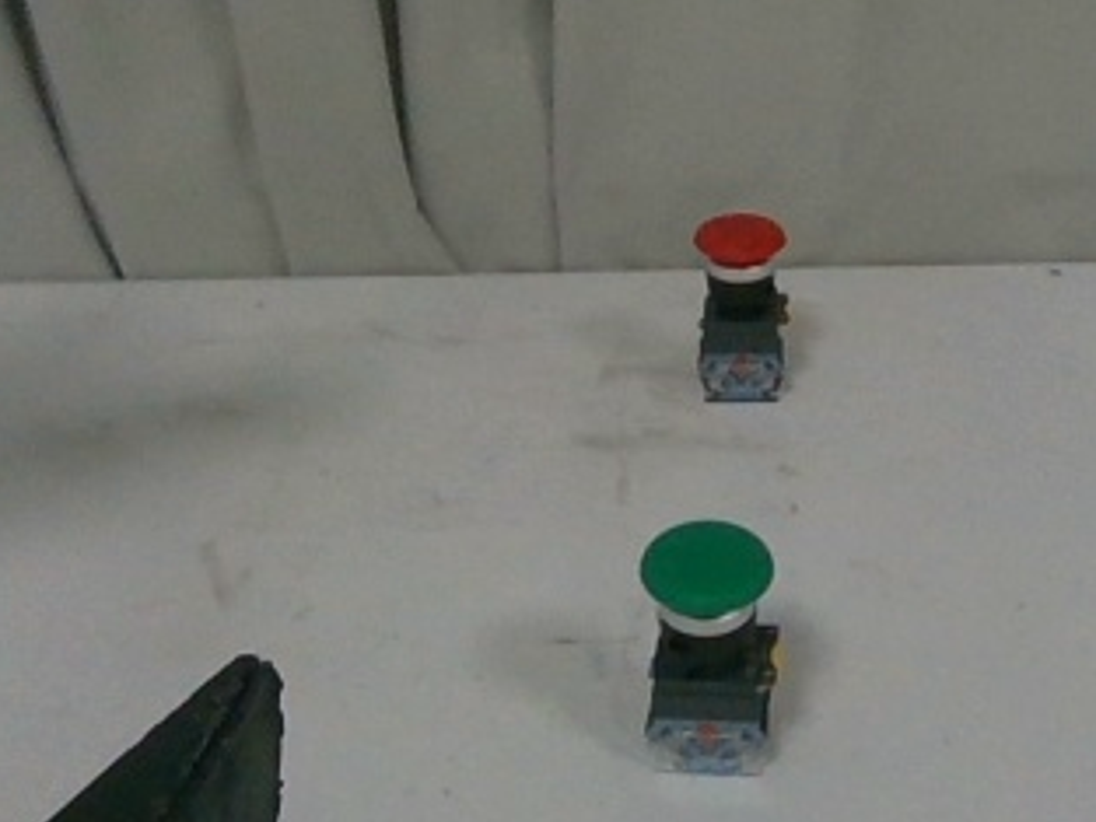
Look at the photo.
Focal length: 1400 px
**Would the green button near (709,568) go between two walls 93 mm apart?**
yes

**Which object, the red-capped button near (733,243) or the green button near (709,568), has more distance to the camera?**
red-capped button

